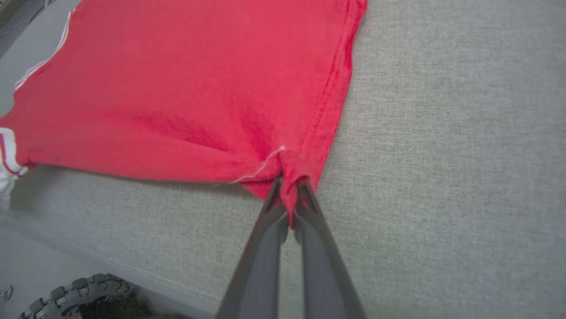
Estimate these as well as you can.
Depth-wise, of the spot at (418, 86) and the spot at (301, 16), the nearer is the spot at (418, 86).
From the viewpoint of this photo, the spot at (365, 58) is six inches away.
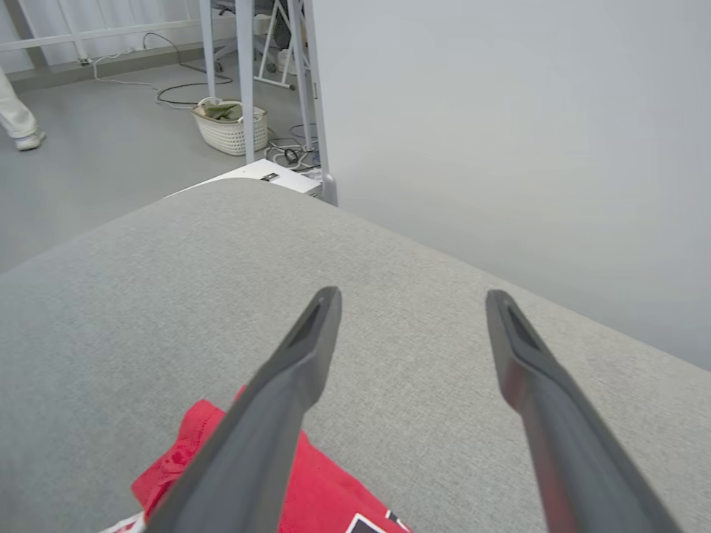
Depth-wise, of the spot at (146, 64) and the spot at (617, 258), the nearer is the spot at (617, 258).
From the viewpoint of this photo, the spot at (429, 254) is twenty inches away.
